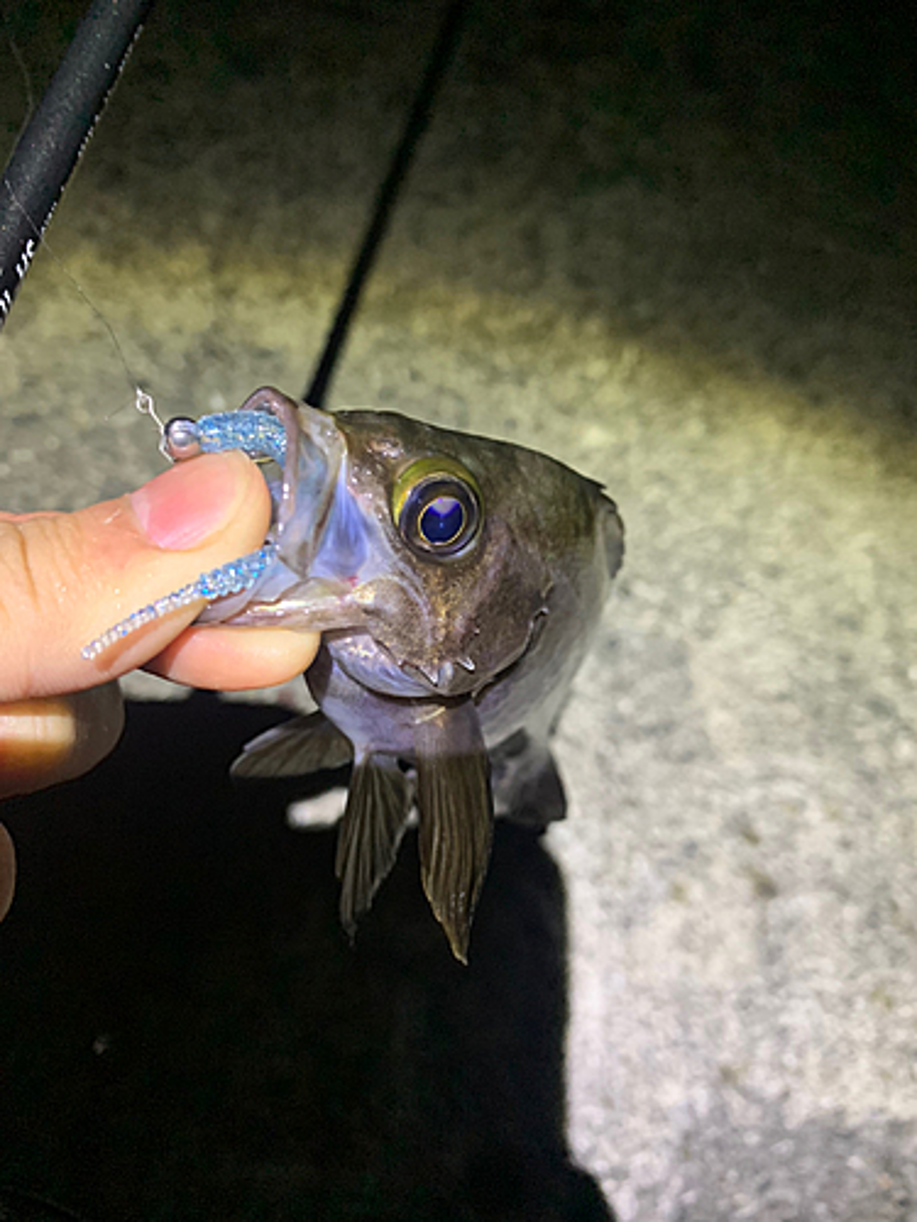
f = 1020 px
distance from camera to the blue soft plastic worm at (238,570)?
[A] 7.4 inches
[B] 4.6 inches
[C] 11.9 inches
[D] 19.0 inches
B
